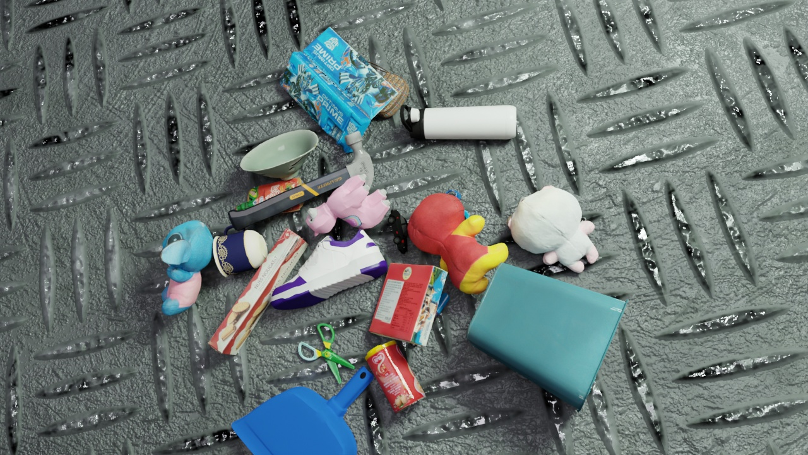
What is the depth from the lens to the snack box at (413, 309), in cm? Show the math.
Edge pixels: (420, 264), (397, 340)
Physical span parallel to the image plane ~ 15.0 cm
Span in the image = sqrt((420 - 397)**2 + (340 - 264)**2) = 79 px
Focal length ~ 580 px
Depth = focal length * physical span / span in the image = 580 * 15.0 / 79 = 110.1 cm
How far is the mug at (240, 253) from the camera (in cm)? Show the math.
Edge pixels: (214, 258), (266, 244)
Physical span parallel to the image plane ~ 11.3 cm
Span in the image = sqrt((266 - 214)**2 + (258 - 244)**2) = 54 px
Depth = focal length * physical span / span in the image = 580 * 11.3 / 54 = 121.4 cm
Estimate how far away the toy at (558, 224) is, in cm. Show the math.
Edge pixels: (518, 203), (598, 257)
Physical span parallel to the image plane ~ 18.4 cm
Span in the image = sqrt((598 - 518)**2 + (257 - 203)**2) = 97 px
Depth = focal length * physical span / span in the image = 580 * 18.4 / 97 = 110.0 cm
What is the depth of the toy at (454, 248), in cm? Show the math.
Edge pixels: (414, 210), (487, 285)
Physical span parallel to the image plane ~ 20.0 cm
Span in the image = sqrt((487 - 414)**2 + (285 - 210)**2) = 105 px
Depth = focal length * physical span / span in the image = 580 * 20.0 / 105 = 110.5 cm
